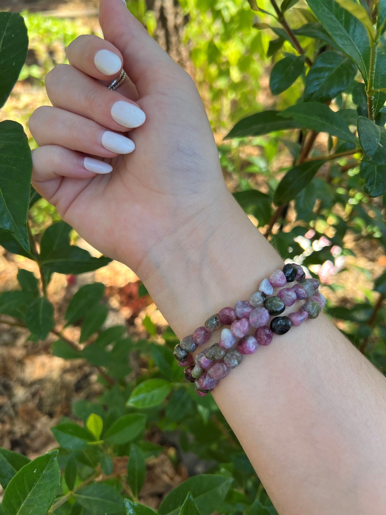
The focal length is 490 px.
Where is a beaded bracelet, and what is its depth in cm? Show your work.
Pixel: (243, 324)
Opposite edges: (184, 373), (317, 279)
Apparent size = √((317 - 184)² + (373 - 279)²) = 163 px
Actual size ≈ 6.6 cm
Distance from the camera = focal length × actual size / apparent size = 490 × 6.6 / 163 = 19.8 cm
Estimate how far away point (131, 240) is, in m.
0.228
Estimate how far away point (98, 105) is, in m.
0.205
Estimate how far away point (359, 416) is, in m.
0.186
